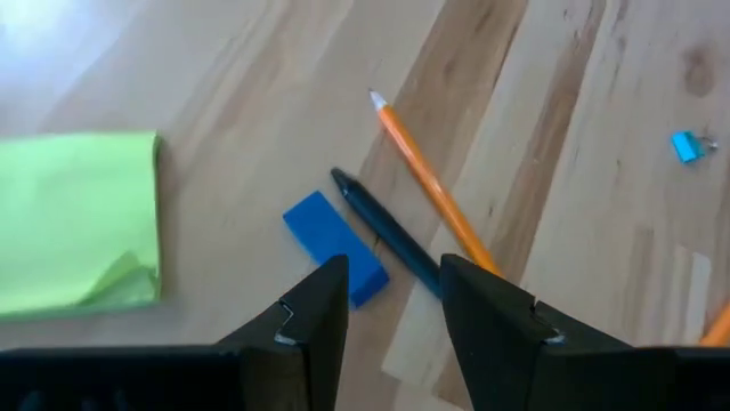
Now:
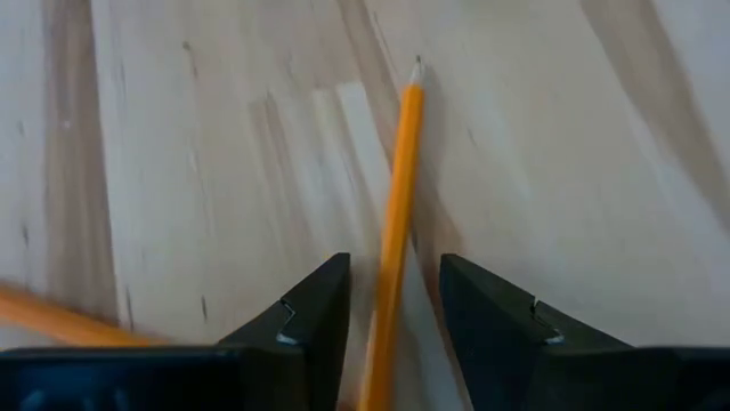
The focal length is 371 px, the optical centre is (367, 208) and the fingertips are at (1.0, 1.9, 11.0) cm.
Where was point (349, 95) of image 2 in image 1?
[699, 264]
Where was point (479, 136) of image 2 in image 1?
out of view
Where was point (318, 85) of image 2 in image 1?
[683, 244]
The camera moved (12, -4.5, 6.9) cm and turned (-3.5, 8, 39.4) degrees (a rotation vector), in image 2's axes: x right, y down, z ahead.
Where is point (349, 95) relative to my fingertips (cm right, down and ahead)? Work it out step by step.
Match in image 1: (699, 264)
Lens distortion: small
Without the rotation = (699, 264) rotated by (3.5, -8, -39.4) degrees = (579, 52)
Disparity in x = 579 − 349 = 230 px
Pixels from centre = 579 − 367 = 212 px
Depth = (focal length × move right − pixels from centre × move ahead) ÷ disparity = (371 × 12 − 212 × 6.9) ÷ 230 = (4452 − 1462.8) ÷ 230 = 2989.2 ÷ 230 = 13.0 cm
Right of the camera = (x − centre x) × depth ÷ focal length = (349 − 367) × 13.0 ÷ 371 = -0.6 cm
Down from the camera = (y − centre y) × depth ÷ focal length = (95 − 208) × 13.0 ÷ 371 = -4.0 cm
Offset = (right, down, depth) − fingertips = (-0.6, -4.0, 13.0) − (1.0, 1.9, 11.0) = (-1.6, -5.9, 2.0) cm
Would closing now pinch that exact spot? no
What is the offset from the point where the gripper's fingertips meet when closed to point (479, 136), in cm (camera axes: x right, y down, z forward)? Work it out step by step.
Match in image 1: out of view, so can't triangulate
Estimated depth ≈ 12.6 cm
Right of the camera = (x − centre x) × depth ÷ focal length = (479 − 367) × 12.6 ÷ 371 = 3.8 cm
Down from the camera = (y − centre y) × depth ÷ focal length = (136 − 208) × 12.6 ÷ 371 = -2.4 cm
Offset = (right, down, depth) − fingertips = (3.8, -2.4, 12.6) − (1.0, 1.9, 11.0) = (2.8, -4.3, 1.6) cm
Would closing now pinch that exact spot? no
